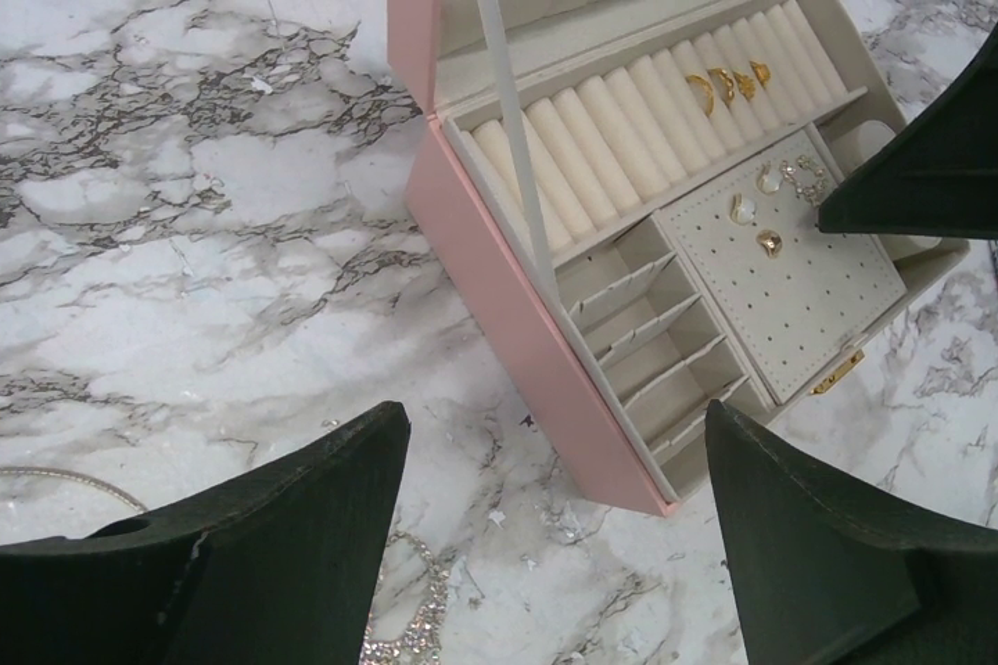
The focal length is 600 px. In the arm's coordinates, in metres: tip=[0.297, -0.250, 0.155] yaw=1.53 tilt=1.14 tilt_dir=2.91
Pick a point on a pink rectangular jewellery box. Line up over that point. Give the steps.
Pink rectangular jewellery box: at (628, 446)
Spot straight below the gripper: (447, 444)
Gap right in the picture ~ 0.051 m
Gap up in the picture ~ -0.004 m
Picture right, in the arm's axes = (cos(yaw), sin(yaw)) = (cos(1.53), sin(1.53)) = (0.041, 0.999)
Picture up, in the arm's axes = (-sin(yaw), cos(yaw)) = (-0.999, 0.041)
Move = gap right * picture right + gap up * picture up = 0.051 * (0.041, 0.999) + (-0.004) * (-0.999, 0.041) = (0.006, 0.051) m
Goal = tip + move = (0.297, -0.250) + (0.006, 0.051) = (0.303, -0.199) m
Length of the move = sqrt(0.006**2 + 0.051**2) = 0.051 m
Lined up to begin with (within 0.02 m)? 0.051 >= 0.02, so no
